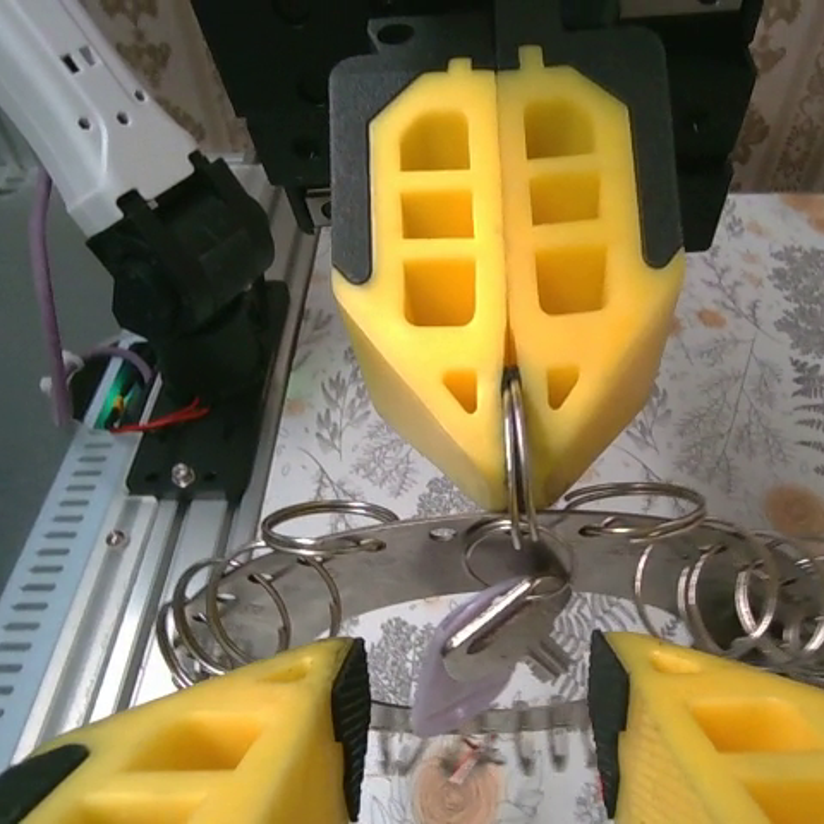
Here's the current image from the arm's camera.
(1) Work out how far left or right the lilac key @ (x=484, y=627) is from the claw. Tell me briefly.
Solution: 0.1 cm to the right.
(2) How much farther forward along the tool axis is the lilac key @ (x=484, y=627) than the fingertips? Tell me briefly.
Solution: 1.5 cm forward.
